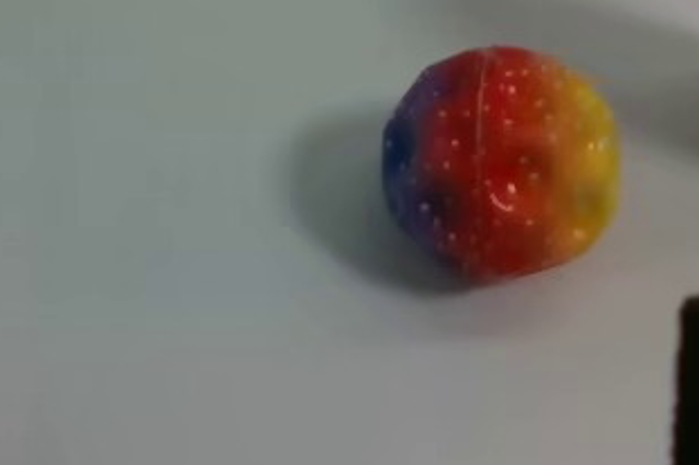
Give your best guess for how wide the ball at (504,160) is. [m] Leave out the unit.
0.064

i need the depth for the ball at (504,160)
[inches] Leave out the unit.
14.6

